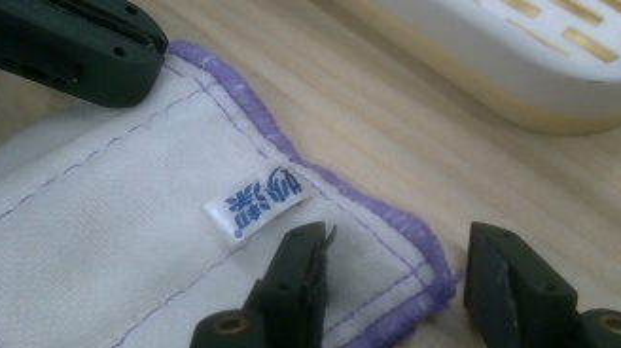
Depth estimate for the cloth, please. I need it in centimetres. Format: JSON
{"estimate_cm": 10.8}
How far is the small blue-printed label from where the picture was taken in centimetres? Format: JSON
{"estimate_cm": 11.0}
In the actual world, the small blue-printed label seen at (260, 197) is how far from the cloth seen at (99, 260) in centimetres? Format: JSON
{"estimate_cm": 4.5}
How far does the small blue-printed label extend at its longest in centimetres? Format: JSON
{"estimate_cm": 2.6}
